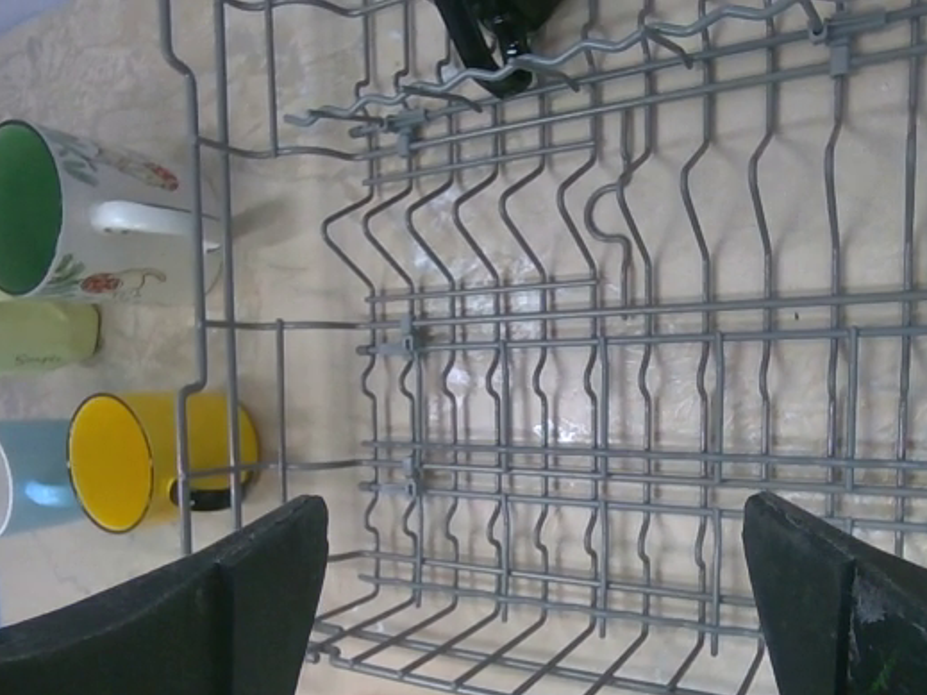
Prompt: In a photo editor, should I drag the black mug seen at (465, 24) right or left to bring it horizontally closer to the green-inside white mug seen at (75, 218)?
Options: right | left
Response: left

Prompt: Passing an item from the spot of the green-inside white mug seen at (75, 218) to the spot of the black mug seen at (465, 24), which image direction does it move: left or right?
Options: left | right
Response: right

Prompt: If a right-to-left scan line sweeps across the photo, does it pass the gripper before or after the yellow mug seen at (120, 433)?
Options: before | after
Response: before

